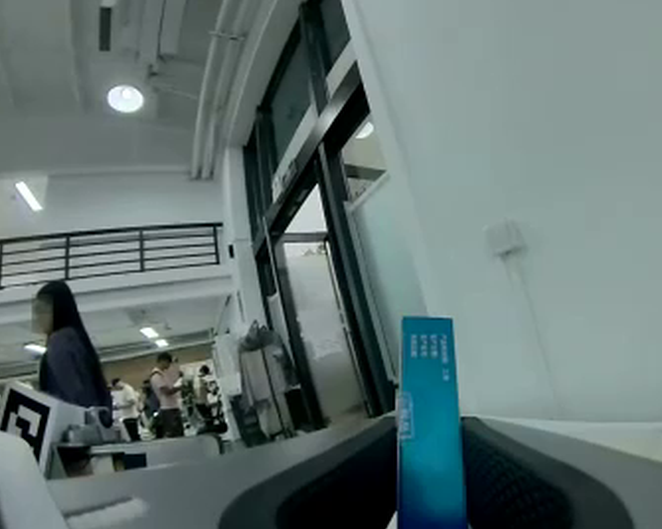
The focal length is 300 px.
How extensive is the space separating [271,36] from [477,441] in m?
4.422

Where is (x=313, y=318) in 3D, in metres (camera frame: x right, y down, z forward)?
(-0.219, 0.631, 3.548)

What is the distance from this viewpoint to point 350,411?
3.263 m

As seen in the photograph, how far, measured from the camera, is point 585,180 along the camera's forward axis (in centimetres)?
49.9

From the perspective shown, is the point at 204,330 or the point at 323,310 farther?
the point at 204,330

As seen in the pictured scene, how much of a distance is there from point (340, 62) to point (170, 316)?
16.081 ft

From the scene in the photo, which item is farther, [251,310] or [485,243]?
[251,310]

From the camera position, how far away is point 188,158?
5.706 m

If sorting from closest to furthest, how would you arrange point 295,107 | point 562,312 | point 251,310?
point 562,312
point 295,107
point 251,310

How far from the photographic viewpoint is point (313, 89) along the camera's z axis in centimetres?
261.3

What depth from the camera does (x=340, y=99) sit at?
6.568 feet

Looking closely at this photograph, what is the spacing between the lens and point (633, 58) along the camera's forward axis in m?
0.350

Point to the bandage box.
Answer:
(429, 395)

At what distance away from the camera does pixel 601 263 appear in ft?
1.572

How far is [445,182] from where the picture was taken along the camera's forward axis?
90.9 cm

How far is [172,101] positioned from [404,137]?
17.099 feet

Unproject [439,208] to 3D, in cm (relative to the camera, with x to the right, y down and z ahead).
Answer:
(35.4, -19.3, 93.7)

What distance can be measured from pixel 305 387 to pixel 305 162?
7.921ft
